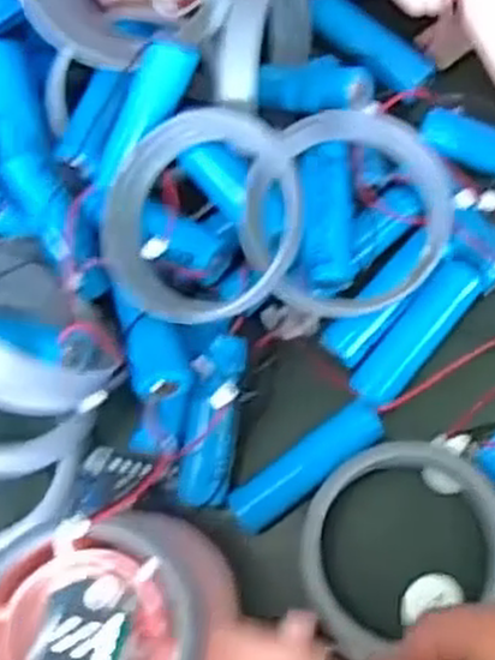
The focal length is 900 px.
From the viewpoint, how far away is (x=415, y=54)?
0.942 feet

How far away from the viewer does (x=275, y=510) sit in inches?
10.50

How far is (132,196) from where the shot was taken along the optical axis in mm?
265

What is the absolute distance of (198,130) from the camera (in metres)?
0.262

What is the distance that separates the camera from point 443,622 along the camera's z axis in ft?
0.682

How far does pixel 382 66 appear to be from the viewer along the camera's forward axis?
0.289 metres

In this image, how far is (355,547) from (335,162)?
0.118 metres

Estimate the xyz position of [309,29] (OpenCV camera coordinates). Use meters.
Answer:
(0.021, -0.101, 0.294)

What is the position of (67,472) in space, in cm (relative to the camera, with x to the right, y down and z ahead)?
(-5.2, 4.1, 27.8)

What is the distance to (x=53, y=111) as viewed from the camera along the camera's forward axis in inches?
11.35

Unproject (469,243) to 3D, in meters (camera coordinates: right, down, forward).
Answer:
(0.067, -0.027, 0.266)

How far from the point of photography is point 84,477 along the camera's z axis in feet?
0.927

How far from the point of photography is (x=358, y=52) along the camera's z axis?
11.47 inches
